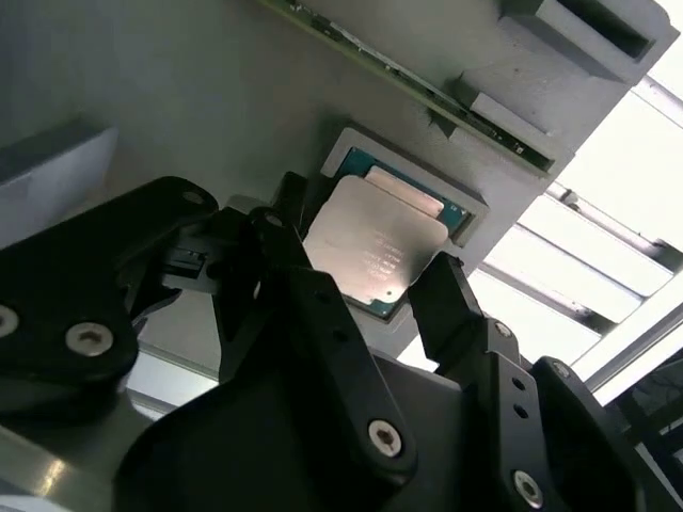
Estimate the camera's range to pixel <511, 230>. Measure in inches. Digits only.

6.6

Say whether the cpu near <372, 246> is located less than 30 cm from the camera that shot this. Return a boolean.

true

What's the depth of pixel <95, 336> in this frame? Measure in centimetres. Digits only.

6.0

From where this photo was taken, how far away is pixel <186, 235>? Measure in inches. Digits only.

3.8

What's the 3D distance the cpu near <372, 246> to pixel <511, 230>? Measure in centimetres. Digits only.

6.1

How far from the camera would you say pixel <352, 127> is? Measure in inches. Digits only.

5.5

